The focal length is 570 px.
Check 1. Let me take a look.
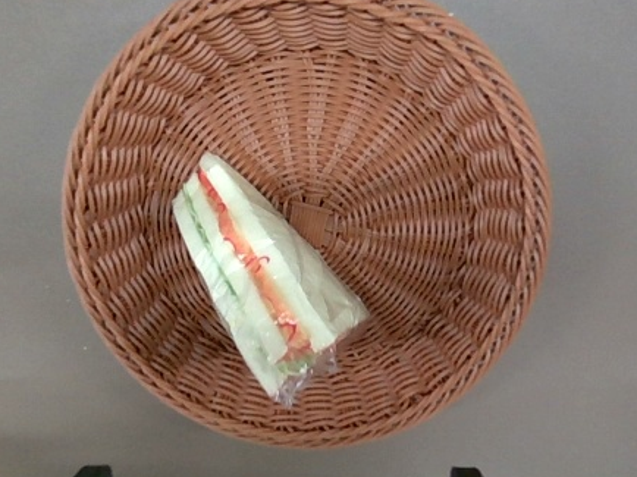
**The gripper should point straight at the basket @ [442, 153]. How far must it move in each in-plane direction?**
Right 0.086 meters, up 0.106 meters.

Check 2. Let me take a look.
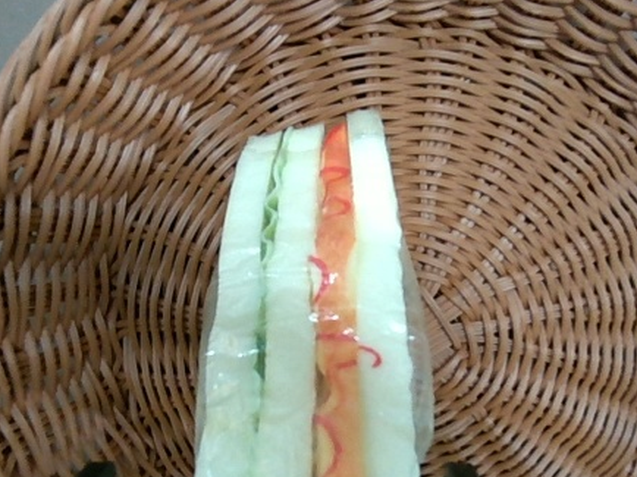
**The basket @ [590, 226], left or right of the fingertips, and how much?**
Right 0.107 meters.

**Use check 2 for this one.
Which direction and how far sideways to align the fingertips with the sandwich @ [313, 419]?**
Right 0.009 meters.

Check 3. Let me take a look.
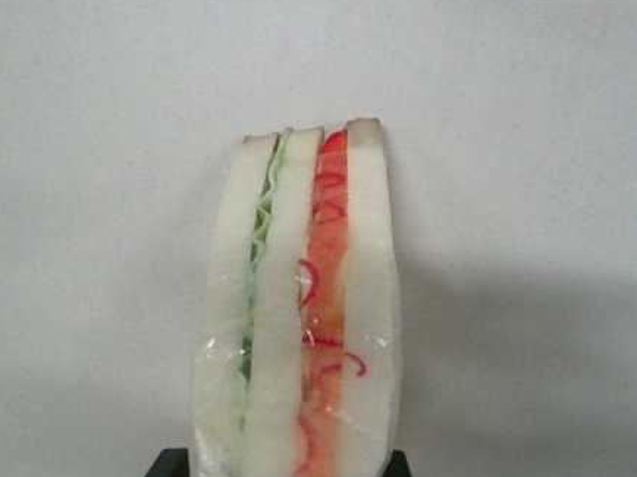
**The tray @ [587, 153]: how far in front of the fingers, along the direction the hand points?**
0.033 meters.

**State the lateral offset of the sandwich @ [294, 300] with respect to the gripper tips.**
Right 0.003 meters.

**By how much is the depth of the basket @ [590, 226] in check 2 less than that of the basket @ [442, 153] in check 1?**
0.160 meters.

